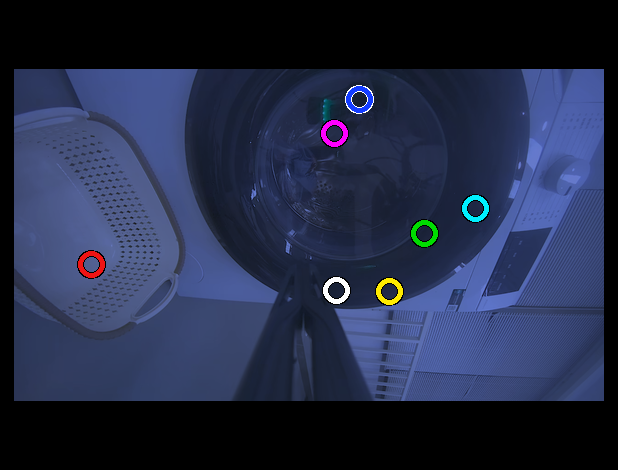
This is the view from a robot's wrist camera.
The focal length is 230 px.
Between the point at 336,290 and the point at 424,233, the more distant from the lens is the point at 336,290.
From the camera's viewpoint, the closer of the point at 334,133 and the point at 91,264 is the point at 334,133.
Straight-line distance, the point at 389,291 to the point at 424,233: 118 millimeters.
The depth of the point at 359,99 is 318 millimeters.
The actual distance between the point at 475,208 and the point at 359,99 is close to 222 millimeters.
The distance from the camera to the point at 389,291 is 397 millimeters.
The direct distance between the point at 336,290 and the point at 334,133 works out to 269 millimeters.
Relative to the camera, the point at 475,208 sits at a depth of 308 millimeters.
